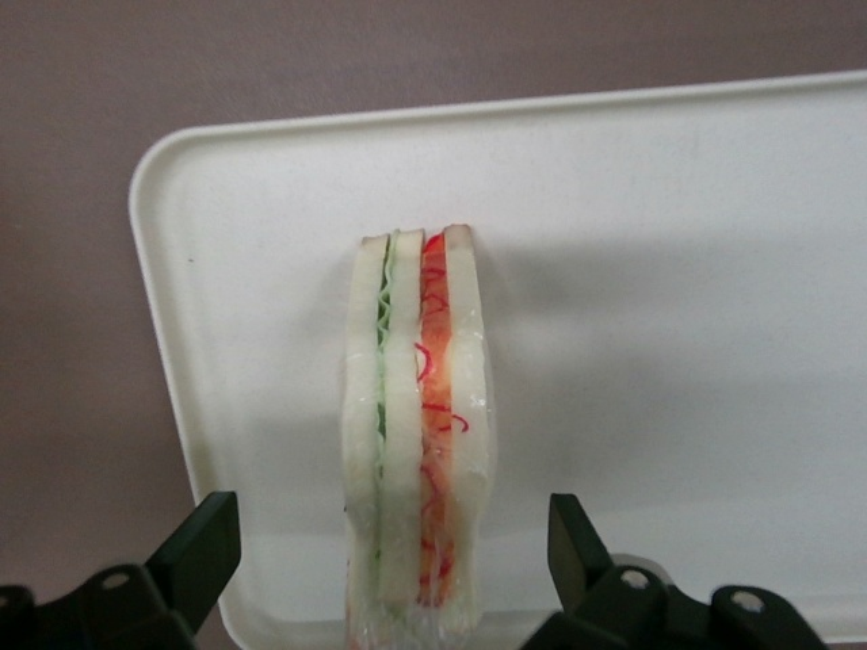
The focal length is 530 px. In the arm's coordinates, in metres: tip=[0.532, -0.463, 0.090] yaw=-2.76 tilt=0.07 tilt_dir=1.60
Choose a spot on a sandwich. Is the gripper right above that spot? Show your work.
Sandwich: at (419, 432)
Going straight down, the gripper lands at: (398, 500)
Error right in the image ~ 0.006 m
Error up in the image ~ 0.018 m
Image right, in the arm's axes = (cos(yaw), sin(yaw)) = (cos(-2.76), sin(-2.76)) = (-0.928, -0.372)
Image up, in the arm's axes = (-sin(yaw), cos(yaw)) = (0.372, -0.928)
Move = error right * image right + error up * image up = 0.006 * (-0.928, -0.372) + 0.018 * (0.372, -0.928) = (0.001, -0.019) m
New position = tip + move = (0.532, -0.463) + (0.001, -0.019) = (0.533, -0.482) m
Length of the move = sqrt(0.001**2 + (-0.019)**2) = 0.019 m
Lined up (within 0.02 m)? 0.019 < 0.02, so yes
